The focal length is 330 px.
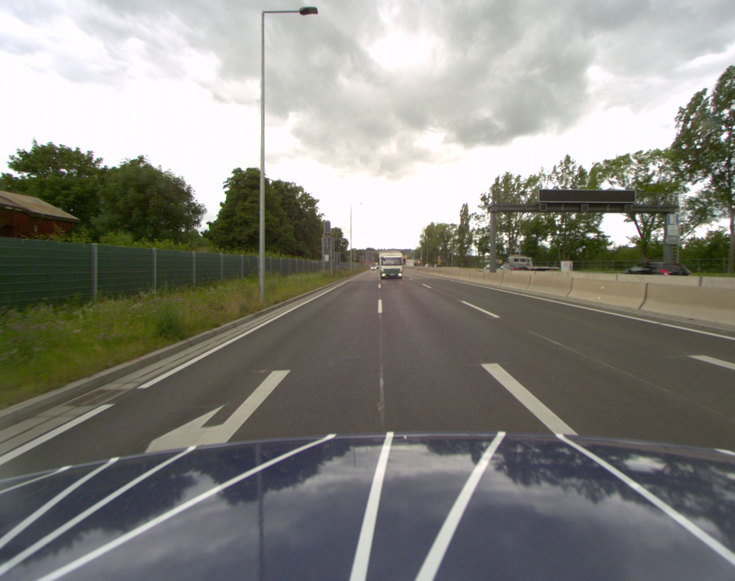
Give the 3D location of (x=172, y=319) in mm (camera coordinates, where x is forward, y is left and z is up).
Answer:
(6894, 3819, -546)

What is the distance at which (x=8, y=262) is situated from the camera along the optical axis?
7.90 meters

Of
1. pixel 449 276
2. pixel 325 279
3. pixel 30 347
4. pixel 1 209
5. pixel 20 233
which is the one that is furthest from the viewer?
pixel 449 276

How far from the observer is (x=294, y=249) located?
4775cm

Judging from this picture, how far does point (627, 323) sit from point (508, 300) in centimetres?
589

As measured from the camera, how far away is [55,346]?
593 centimetres

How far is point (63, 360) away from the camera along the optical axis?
560 cm

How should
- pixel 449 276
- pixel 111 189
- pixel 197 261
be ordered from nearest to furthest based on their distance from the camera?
1. pixel 197 261
2. pixel 111 189
3. pixel 449 276

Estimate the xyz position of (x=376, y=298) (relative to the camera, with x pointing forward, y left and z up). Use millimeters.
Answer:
(16216, -495, -362)

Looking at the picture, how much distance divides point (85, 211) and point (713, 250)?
53097mm

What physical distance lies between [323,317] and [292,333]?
233 centimetres

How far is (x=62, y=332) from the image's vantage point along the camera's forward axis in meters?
6.69

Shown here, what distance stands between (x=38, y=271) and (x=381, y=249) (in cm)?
2933

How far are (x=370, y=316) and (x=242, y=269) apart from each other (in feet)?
38.6

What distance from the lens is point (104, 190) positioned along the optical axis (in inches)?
860

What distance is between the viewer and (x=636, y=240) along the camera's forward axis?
36.3 meters

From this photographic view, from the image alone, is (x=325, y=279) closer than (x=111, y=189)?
No

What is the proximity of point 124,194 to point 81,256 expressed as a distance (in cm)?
1552

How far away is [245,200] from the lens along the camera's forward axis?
1529 inches

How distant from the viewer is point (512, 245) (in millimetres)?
67294

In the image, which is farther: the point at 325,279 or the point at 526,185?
the point at 526,185

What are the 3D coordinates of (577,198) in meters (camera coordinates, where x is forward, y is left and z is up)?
(23.18, -15.83, 6.89)

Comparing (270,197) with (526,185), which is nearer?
(270,197)
